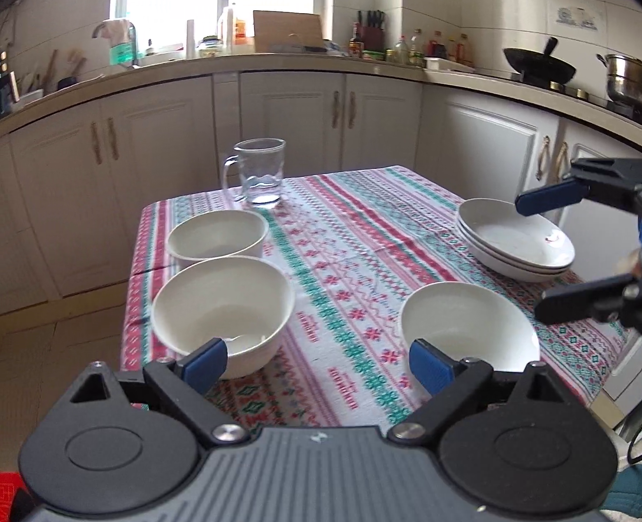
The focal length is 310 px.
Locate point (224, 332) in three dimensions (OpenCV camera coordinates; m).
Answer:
(-0.084, 0.062, 0.253)

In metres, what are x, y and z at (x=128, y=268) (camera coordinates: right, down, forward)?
(-0.719, 0.022, 0.990)

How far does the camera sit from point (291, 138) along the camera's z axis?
1027 mm

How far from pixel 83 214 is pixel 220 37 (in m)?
0.945

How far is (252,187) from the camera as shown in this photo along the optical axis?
0.461 meters

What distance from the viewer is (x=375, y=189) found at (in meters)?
0.562

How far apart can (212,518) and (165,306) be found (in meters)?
0.217

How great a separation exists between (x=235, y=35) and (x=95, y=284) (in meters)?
1.215

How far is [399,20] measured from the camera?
1124 mm

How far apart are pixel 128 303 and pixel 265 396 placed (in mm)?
191

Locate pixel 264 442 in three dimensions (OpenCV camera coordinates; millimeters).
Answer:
(-11, 36, 52)

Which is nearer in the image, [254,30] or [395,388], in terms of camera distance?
[395,388]

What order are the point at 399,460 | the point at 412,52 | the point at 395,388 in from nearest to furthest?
the point at 399,460 → the point at 395,388 → the point at 412,52

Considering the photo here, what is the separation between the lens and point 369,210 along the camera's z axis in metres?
0.476

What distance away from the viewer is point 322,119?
1031 mm

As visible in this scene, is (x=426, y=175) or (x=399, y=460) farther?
(x=426, y=175)

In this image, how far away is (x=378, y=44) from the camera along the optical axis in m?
1.268

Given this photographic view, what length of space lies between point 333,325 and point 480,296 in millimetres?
133

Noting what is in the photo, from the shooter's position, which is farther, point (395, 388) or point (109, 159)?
point (109, 159)

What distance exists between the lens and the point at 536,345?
17.4 centimetres

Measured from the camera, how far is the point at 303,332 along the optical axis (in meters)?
0.266

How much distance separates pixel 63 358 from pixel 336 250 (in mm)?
1097

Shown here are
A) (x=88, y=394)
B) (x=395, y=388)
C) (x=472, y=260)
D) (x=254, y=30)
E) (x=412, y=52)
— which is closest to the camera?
(x=88, y=394)
